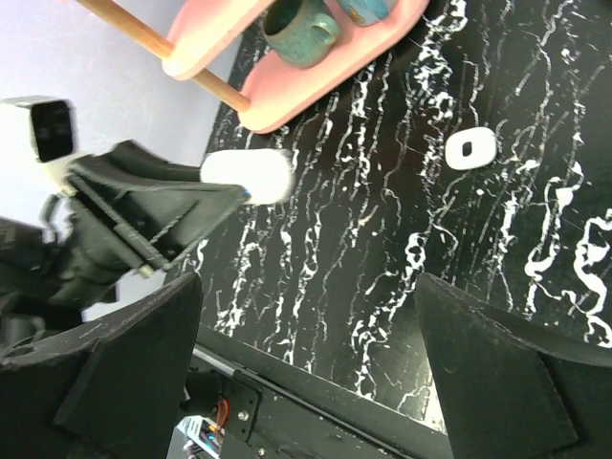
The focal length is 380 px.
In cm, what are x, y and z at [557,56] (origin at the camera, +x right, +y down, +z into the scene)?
(27.0, -19.3, 40.4)

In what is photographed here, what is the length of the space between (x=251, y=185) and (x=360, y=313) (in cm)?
26.5

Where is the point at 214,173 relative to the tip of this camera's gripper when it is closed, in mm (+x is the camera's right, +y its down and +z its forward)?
(-66, -62, 119)

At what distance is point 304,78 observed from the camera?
624 millimetres

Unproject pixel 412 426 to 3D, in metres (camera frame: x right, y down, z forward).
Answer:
(0.109, 0.204, 0.394)

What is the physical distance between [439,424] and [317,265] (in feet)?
0.81

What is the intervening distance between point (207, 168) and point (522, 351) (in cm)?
24.0

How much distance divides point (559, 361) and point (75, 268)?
33.2 cm

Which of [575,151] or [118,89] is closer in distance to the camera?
[575,151]

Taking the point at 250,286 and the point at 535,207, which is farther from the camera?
the point at 250,286

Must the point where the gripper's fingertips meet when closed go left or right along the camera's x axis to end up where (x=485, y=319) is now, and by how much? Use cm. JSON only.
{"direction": "right", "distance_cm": 4.6}

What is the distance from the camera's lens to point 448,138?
1.505 feet

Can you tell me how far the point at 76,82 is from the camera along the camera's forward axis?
670mm

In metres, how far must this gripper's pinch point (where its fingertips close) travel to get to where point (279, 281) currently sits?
0.43

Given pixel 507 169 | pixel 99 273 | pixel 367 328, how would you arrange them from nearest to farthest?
pixel 99 273 → pixel 507 169 → pixel 367 328

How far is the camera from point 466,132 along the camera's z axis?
0.42m

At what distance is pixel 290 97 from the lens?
0.64 meters

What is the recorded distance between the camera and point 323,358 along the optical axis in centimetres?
48.3

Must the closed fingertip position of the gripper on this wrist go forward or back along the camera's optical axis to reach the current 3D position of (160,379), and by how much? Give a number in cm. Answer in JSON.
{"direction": "back", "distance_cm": 4.0}

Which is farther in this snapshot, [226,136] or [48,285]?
[226,136]

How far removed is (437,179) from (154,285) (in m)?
0.63

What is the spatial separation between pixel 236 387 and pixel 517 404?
537mm

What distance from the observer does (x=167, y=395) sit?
0.12 metres

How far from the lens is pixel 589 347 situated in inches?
3.01

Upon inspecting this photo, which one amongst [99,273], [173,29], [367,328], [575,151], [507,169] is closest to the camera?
[99,273]

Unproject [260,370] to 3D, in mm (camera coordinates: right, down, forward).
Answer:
(-72, 202, 550)

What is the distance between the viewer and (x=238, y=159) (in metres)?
0.27
